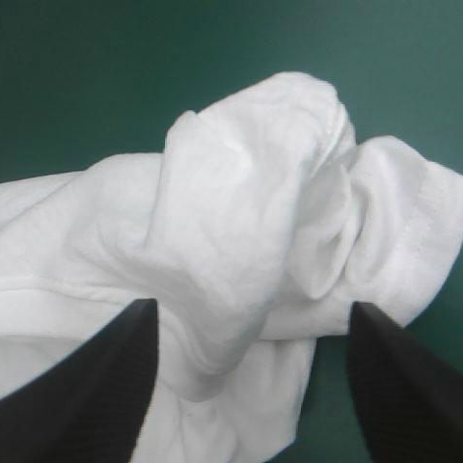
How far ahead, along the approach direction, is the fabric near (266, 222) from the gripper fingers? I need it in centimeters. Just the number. 2.0
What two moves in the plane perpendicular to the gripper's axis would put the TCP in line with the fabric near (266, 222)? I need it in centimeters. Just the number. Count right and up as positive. 0.4, 2.3
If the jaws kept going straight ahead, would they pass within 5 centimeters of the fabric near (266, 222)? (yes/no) yes
